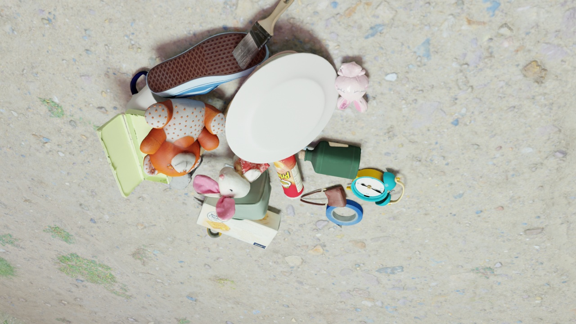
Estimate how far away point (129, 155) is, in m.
0.845
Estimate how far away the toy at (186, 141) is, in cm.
83.0
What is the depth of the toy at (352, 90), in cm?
77.8
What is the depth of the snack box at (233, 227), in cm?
110.9
